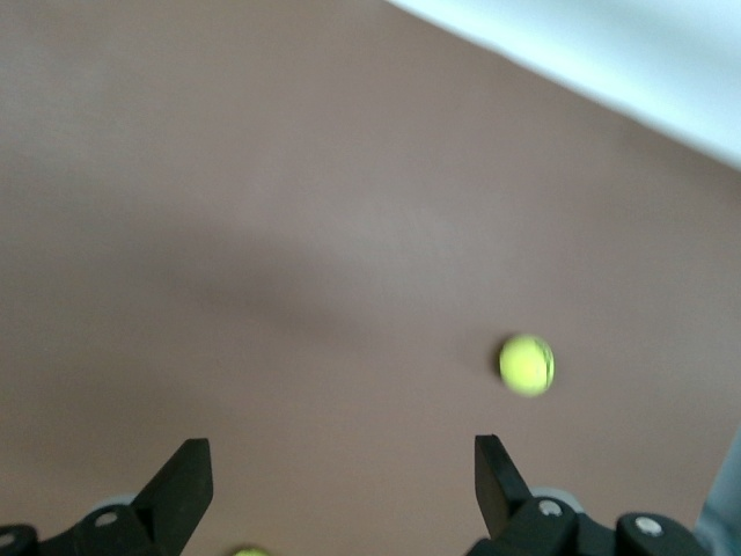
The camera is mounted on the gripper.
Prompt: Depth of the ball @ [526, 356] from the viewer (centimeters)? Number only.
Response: 54.9

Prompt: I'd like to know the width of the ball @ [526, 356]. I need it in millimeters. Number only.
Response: 65

